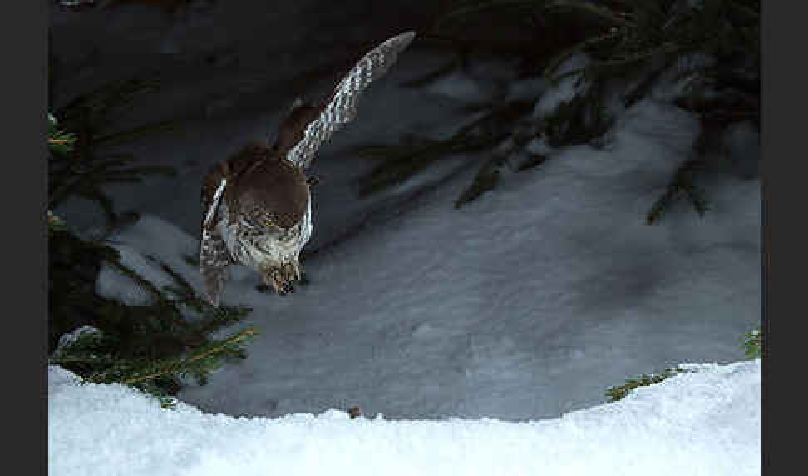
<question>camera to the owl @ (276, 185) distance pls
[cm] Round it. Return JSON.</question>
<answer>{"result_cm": 112}</answer>
